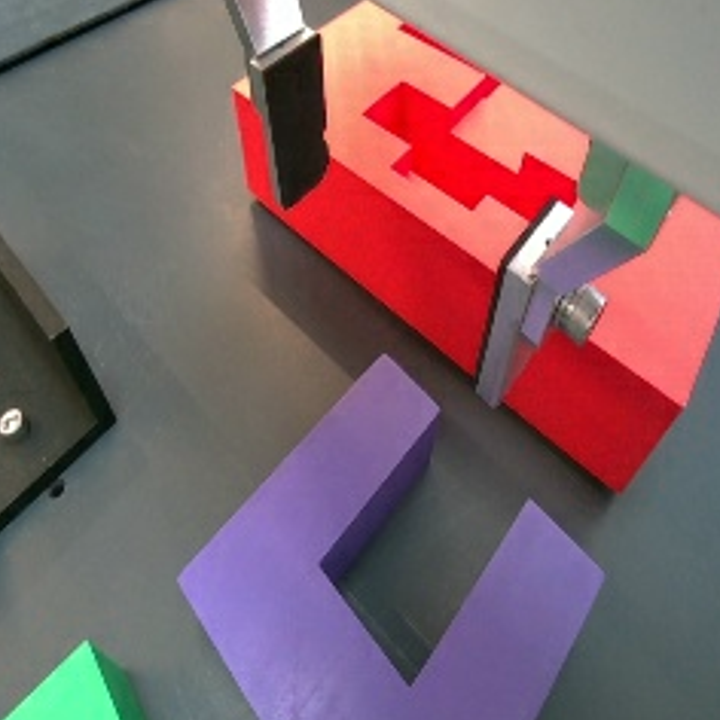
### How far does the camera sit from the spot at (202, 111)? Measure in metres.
Around 0.331m

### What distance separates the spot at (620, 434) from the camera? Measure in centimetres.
Around 17.8cm

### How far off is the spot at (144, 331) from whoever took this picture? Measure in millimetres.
Around 238mm

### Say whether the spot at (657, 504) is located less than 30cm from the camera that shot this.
Yes

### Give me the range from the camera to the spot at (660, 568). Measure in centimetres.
Around 18.5cm

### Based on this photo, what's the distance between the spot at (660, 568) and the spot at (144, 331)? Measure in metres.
Around 0.244m

